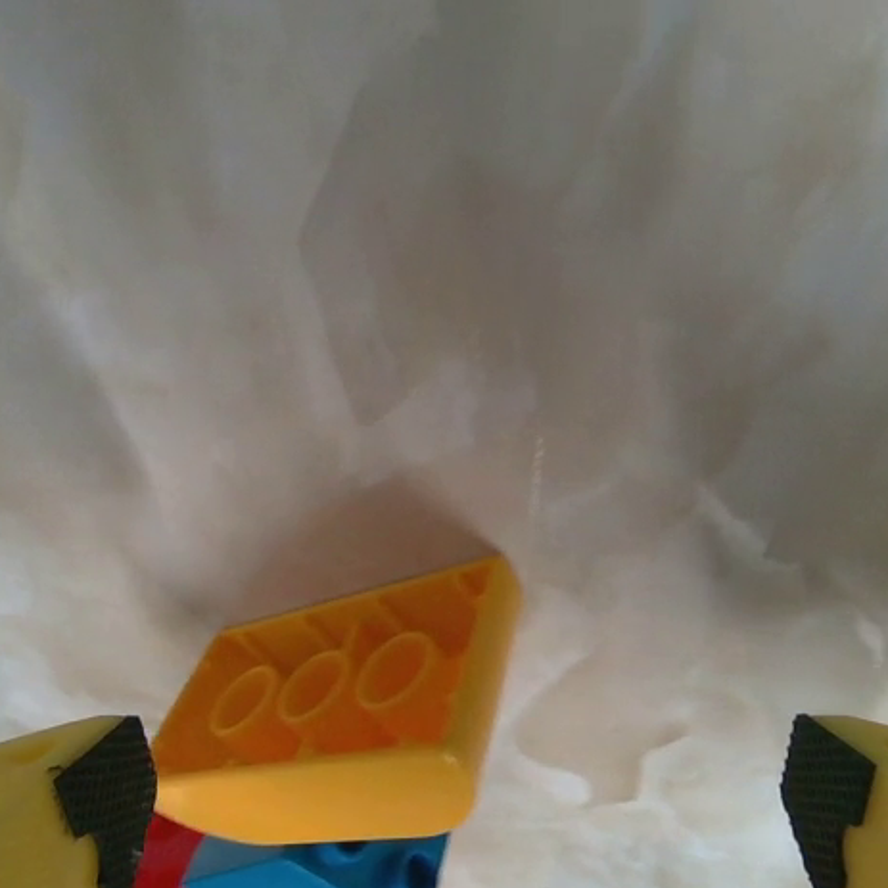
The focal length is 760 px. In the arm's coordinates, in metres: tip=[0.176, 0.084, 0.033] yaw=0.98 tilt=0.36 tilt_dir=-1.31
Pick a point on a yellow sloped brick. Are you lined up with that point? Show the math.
Yellow sloped brick: pixel (351, 699)
Going straight down, the gripper lands at: (471, 753)
Error right in the picture ≈ -0.018 m
Error up in the picture ≈ -0.004 m
Picture right, in the arm's axes = (cos(yaw), sin(yaw)) = (cos(0.98), sin(0.98)) = (0.557, 0.830)
Picture up, in the arm's axes = (-sin(yaw), cos(yaw)) = (-0.830, 0.557)
Move = error right × picture right + error up × picture up = -0.018 × (0.557, 0.830) + (-0.004) × (-0.830, 0.557) = (-0.007, -0.017) m
New position = tip + move = (0.176, 0.084) + (-0.007, -0.017) = (0.169, 0.067) m
Distance to move = √((-0.007)² + (-0.017)²) = 0.018 m
Lined up (within 0.02 m)? 0.018 < 0.02, so yes
